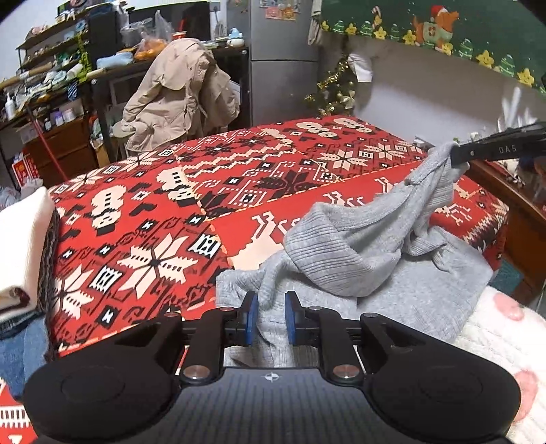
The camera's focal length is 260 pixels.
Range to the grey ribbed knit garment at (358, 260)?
It's 18.2 cm away.
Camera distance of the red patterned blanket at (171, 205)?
Roughly 34.8 cm.
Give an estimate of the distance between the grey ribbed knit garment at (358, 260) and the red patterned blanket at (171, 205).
The distance is about 27.8 cm.
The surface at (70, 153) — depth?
Roughly 124.7 cm.
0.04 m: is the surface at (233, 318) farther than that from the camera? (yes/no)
yes
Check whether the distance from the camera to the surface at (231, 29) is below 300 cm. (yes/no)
yes
